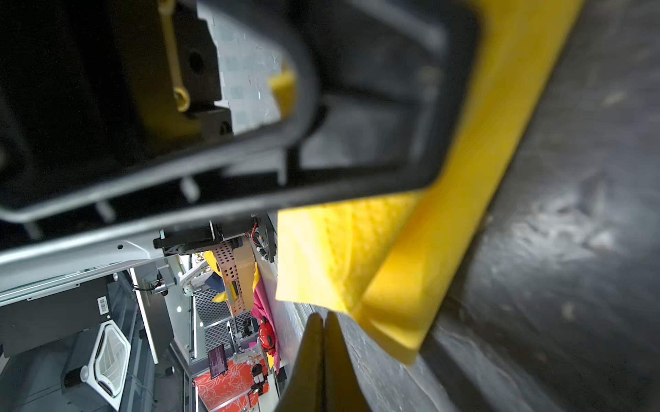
**The spot at <144, 244> is how far from the camera?
(a) 5.2cm
(b) 29.7cm
(c) 16.6cm
(d) 9.3cm**
b

**Give me the depth of the spot at <467, 341>.
(a) 6.4cm
(b) 13.8cm**
a

**I need the actual distance from the spot at <414, 282> to the spot at <144, 244>, not the on-screen one.
(a) 34.8cm
(b) 71.5cm**
a

**Which is farther out, the spot at <249, 254> or the spot at <505, 359>?
(a) the spot at <505, 359>
(b) the spot at <249, 254>**
b

**Calculate the distance from the spot at <505, 359> to the spot at <338, 336>.
(a) 9.9cm
(b) 47.5cm
(c) 21.7cm
(d) 4.5cm**
d

**Does the camera see the spot at <264, 275> from a shorter distance than the spot at <338, 336>?
(a) Yes
(b) No**
b

**Could you estimate how far the spot at <414, 282> is from the camera?
(a) 1.7cm
(b) 6.7cm
(c) 3.4cm
(d) 13.1cm**
b

